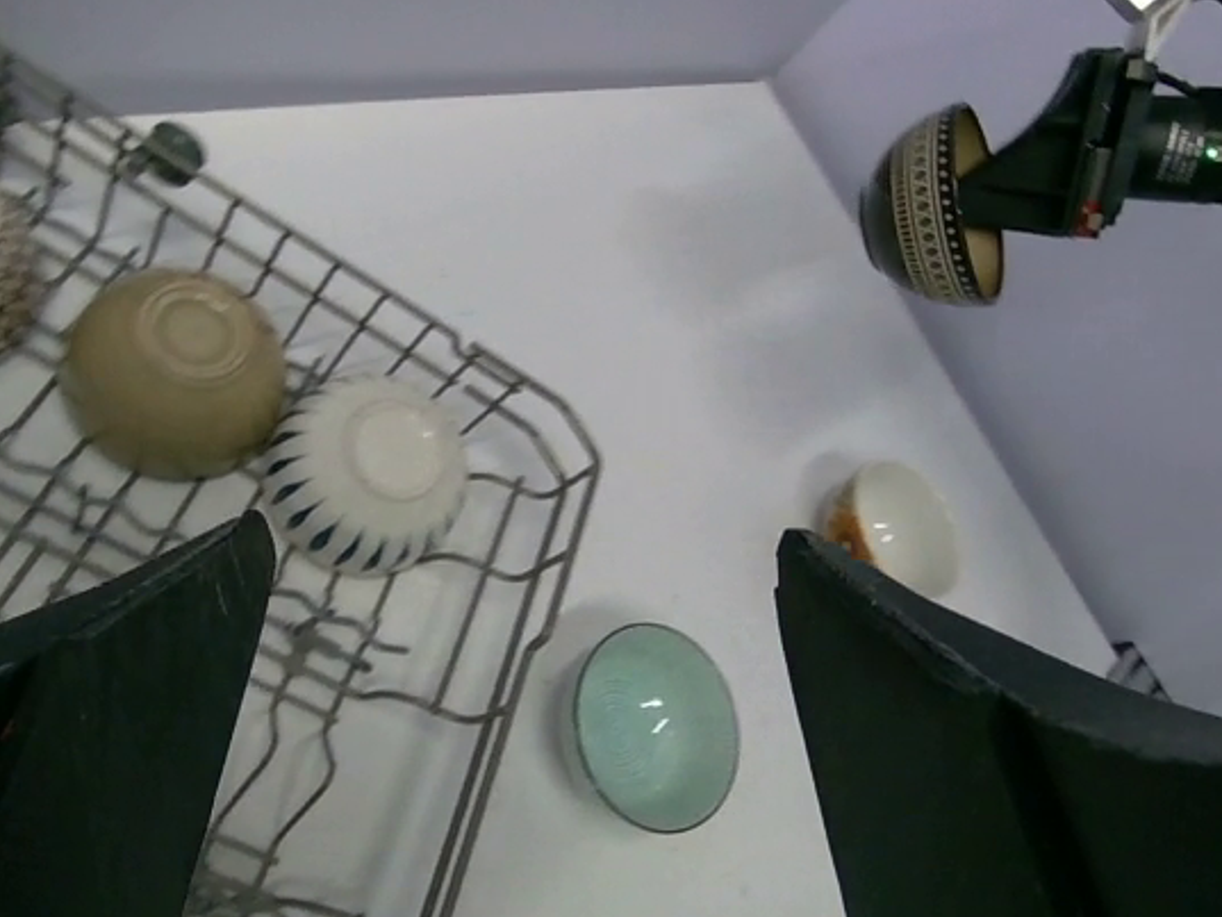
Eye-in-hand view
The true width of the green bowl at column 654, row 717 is 3.9 inches.
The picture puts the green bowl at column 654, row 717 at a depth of 21.1 inches.
